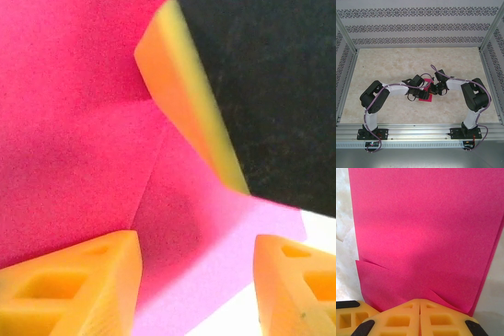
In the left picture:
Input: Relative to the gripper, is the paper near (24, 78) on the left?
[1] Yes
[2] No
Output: [1]
